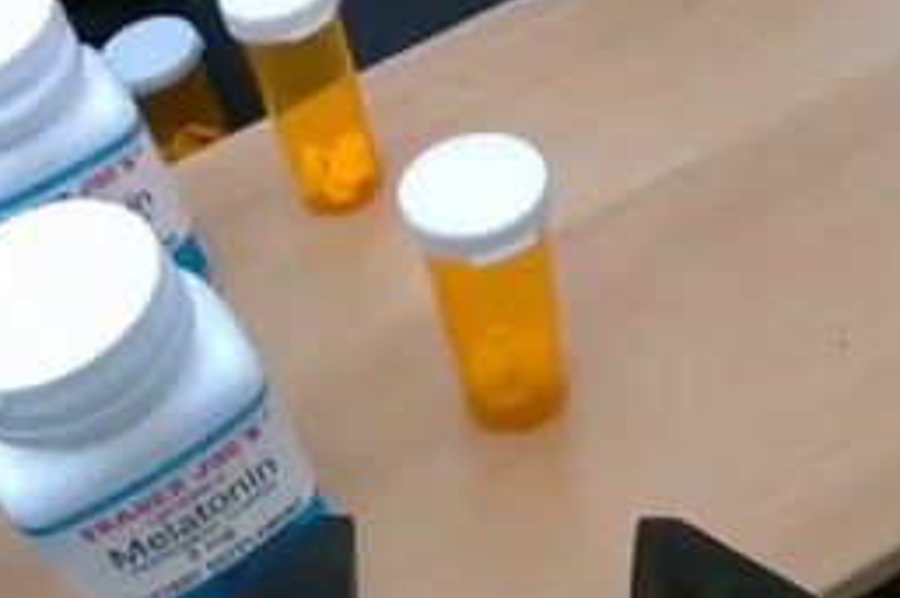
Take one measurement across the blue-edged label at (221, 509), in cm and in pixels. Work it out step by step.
True size ~ 4.5 cm
Edge pixels: (81, 589), (306, 461)
Apparent size = sqrt((306 - 81)**2 + (589 - 461)**2) = 259 px
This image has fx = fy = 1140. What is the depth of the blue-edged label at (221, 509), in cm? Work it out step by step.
Distance from the camera = focal length * true size / apparent size = 1140 * 4.5 / 259 = 19.8 cm
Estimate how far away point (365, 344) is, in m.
0.264
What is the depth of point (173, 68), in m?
0.491
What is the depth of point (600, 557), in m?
0.218
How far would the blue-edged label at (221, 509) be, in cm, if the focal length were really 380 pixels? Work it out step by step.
Distance from the camera = focal length * true size / apparent size = 380 * 4.5 / 259 = 6.6 cm
